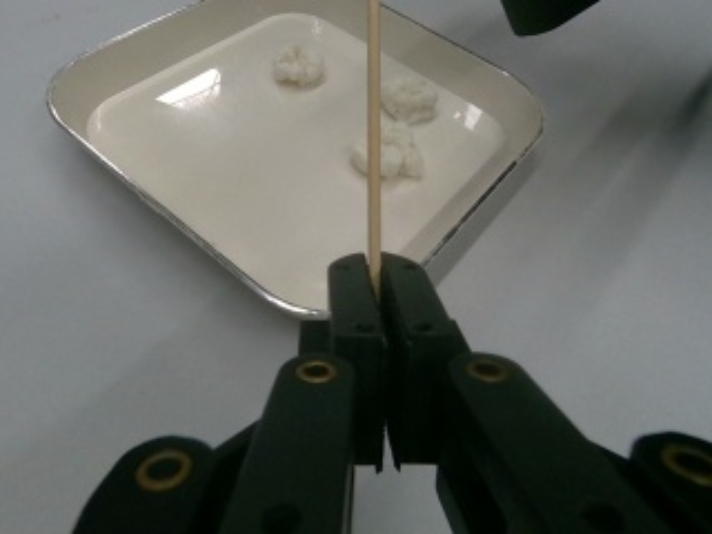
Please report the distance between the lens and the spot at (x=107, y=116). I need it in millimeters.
Roughly 180 millimeters from the viewpoint.
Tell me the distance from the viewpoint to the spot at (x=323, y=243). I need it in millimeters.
Maybe 164 millimeters.
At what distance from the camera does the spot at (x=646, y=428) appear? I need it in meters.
Its depth is about 0.148 meters.
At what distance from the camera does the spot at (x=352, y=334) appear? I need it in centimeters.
It's about 7.6 centimeters away.
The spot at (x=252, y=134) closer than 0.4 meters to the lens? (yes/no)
yes
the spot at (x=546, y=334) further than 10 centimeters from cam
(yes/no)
yes
